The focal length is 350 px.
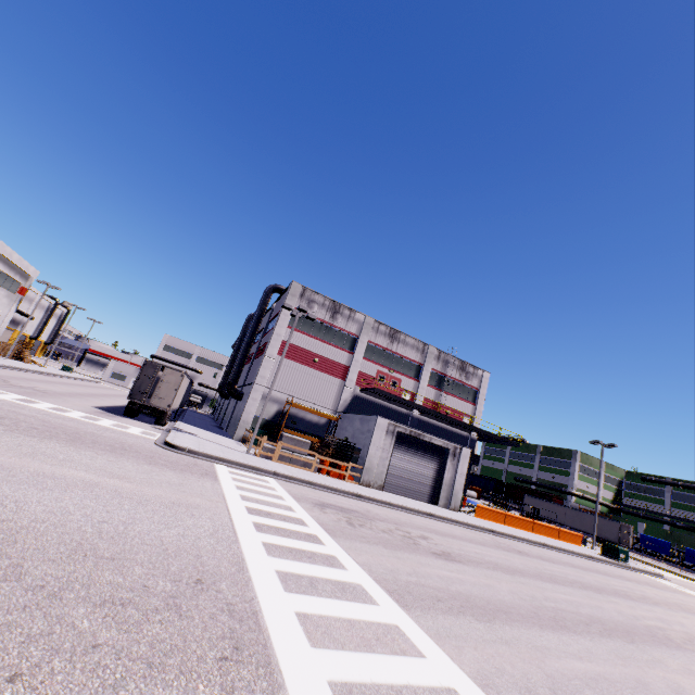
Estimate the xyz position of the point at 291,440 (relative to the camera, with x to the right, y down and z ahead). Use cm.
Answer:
(-365, 606, 2267)

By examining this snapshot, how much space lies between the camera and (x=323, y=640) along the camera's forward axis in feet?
15.4

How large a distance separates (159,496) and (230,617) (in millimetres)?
5120

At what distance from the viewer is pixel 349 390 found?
3312 centimetres

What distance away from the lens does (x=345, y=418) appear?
1196 inches

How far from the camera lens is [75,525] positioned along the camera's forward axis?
5746mm

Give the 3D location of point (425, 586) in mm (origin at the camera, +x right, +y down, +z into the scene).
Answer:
(1817, 5604, 8133)

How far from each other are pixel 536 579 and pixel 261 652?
13.0 metres

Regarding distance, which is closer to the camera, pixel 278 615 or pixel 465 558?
pixel 278 615

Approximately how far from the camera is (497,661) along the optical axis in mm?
5621

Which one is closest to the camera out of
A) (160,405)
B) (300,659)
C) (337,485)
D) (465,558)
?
(300,659)

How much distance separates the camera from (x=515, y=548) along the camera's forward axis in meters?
19.0

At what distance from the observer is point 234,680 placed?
350cm

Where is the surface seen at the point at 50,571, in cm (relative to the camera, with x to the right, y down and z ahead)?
(-369, 279, 432)

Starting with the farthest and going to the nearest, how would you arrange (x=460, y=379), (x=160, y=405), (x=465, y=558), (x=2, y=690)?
(x=460, y=379) → (x=160, y=405) → (x=465, y=558) → (x=2, y=690)

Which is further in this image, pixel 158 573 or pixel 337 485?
pixel 337 485

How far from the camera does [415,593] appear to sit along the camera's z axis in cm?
751

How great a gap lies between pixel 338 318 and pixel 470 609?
27840 millimetres

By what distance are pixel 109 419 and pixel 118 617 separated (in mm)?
18945

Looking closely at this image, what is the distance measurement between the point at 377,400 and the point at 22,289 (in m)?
43.4

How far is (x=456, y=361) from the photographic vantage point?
128 feet

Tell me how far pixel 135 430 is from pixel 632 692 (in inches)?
806

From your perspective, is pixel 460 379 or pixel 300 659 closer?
pixel 300 659
